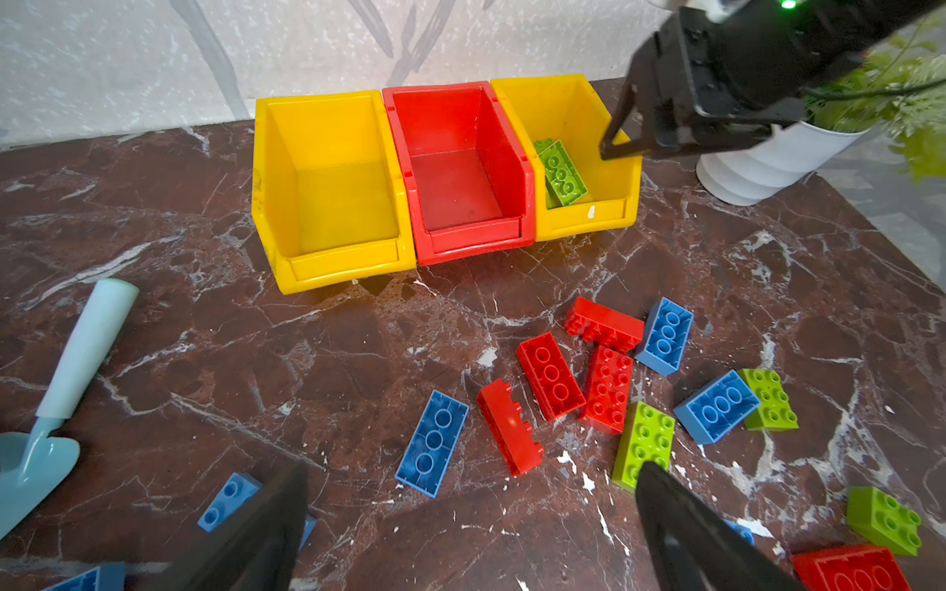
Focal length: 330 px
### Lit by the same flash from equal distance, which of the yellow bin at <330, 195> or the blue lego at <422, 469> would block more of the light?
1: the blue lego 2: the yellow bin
2

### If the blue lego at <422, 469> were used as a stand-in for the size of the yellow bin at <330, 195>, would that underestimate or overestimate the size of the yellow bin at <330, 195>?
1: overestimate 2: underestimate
2

